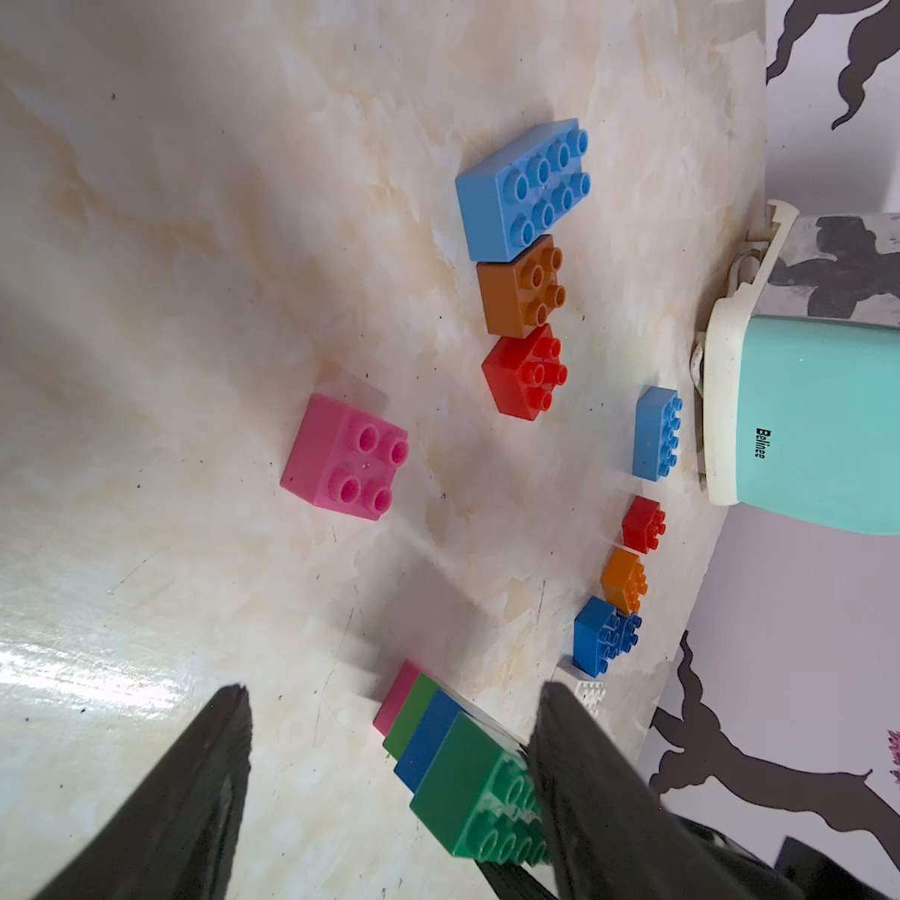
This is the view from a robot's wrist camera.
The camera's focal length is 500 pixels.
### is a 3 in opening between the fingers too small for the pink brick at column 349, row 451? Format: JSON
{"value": false}

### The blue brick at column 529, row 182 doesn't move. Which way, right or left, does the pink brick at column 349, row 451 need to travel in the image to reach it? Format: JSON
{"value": "right"}

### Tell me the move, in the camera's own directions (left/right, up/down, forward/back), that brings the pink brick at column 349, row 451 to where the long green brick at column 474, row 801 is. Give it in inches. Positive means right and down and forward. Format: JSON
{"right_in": 1.5, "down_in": 3.9, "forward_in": -0.2}

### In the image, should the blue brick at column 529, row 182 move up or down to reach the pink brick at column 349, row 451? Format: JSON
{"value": "down"}

